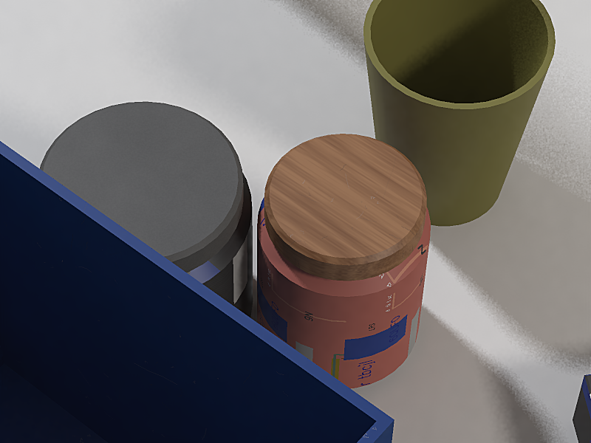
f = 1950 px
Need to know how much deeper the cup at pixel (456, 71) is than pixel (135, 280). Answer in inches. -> 7.8
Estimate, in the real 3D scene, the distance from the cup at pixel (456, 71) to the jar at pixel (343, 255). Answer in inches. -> 6.4
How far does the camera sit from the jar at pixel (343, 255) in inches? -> 29.6
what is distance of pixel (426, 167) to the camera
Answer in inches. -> 33.0
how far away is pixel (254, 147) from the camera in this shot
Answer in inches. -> 35.7
